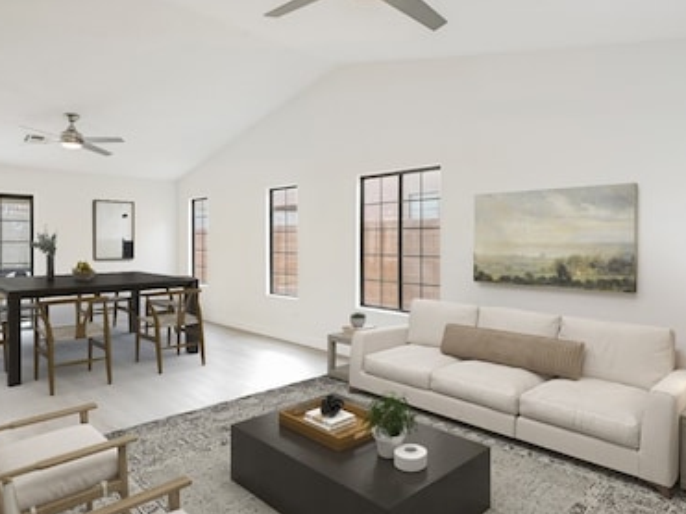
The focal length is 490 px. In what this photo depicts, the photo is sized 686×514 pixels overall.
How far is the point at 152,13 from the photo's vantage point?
4174 mm

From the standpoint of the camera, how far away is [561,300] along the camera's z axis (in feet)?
12.8

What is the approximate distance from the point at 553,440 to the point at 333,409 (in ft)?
4.74

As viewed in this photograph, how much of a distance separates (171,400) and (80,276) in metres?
2.64

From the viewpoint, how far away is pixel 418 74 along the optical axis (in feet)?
15.9

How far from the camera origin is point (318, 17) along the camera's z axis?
12.8 ft

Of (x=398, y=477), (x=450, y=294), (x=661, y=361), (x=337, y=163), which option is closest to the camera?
(x=398, y=477)

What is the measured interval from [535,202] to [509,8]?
5.15 feet

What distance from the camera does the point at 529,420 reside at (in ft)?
10.3

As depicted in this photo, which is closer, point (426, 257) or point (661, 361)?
point (661, 361)

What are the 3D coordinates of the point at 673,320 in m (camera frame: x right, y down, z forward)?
(2.40, 0.46, 3.31)

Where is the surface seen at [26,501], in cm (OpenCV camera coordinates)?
(-122, 95, 206)

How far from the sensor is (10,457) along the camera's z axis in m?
2.26

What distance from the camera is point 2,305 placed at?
5.95 m

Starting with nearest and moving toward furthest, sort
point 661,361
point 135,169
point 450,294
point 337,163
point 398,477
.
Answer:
point 398,477, point 661,361, point 450,294, point 337,163, point 135,169

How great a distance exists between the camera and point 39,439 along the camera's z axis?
95.8 inches

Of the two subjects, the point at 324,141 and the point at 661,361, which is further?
the point at 324,141

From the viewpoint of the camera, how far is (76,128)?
6.28 m

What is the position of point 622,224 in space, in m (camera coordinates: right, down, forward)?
(2.13, -0.25, 3.50)

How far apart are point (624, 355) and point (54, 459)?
329 cm

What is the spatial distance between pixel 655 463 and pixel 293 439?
2.01 m

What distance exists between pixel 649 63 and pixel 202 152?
6306 mm
